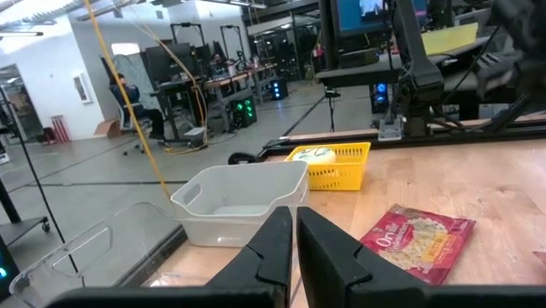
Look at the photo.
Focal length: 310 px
| camera range to the spot at column 199, row 224 (meters) | 0.44 |
| camera depth of the spot at column 147, row 88 (meters) | 4.34 |
| larger camera distance the spot at column 163, row 55 or the spot at column 292, row 95 | spot at column 292, row 95 |
| the spot at column 193, row 62 z-depth (meters) | 4.39 |
| distance camera to the spot at column 98, row 266 (meters) | 0.35 |
| the spot at column 98, row 266 distance from the spot at column 147, row 88 (meters) | 4.42 |
| the spot at column 240, row 139 camera depth (meters) | 4.17 |
| the spot at column 163, row 55 ↔ the spot at column 199, row 224 distance (meters) | 4.31 |
